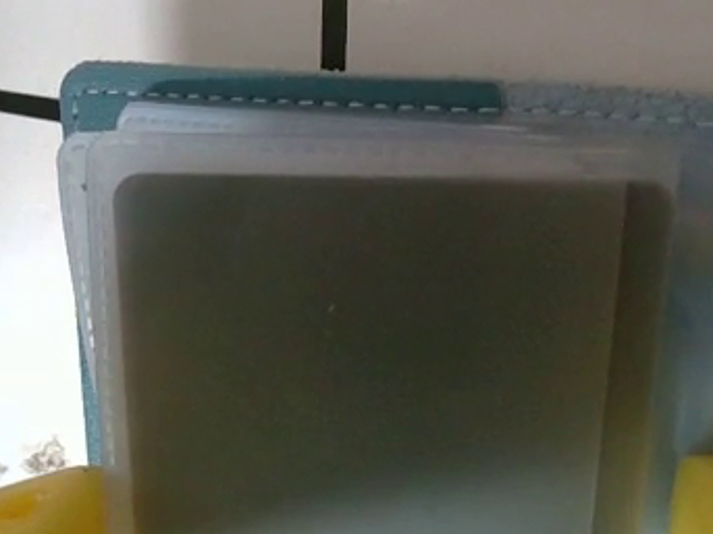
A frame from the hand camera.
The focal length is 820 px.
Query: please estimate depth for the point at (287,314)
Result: Approximately 0.096m
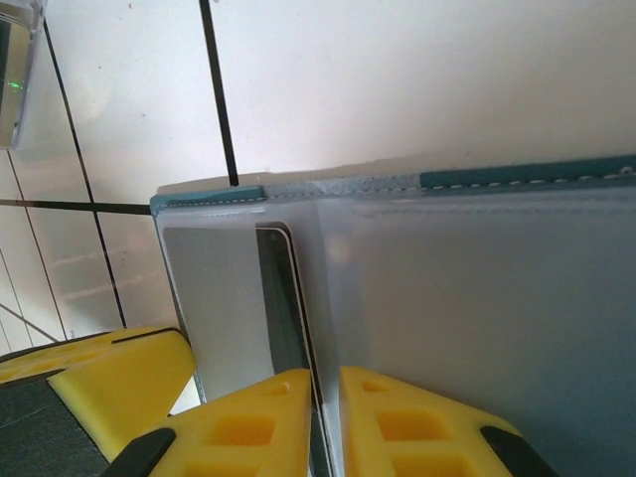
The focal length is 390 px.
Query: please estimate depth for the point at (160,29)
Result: Approximately 0.110m
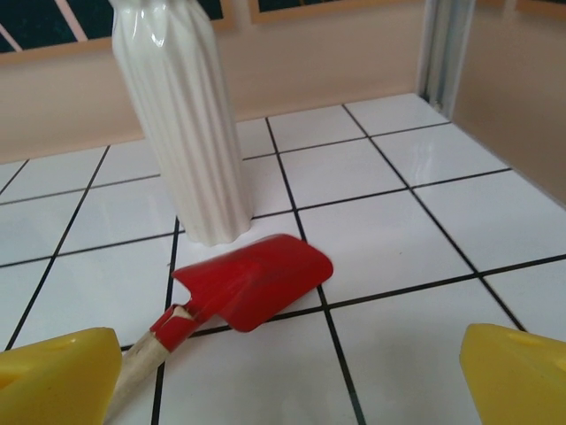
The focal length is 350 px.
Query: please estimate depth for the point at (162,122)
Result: Approximately 0.204m
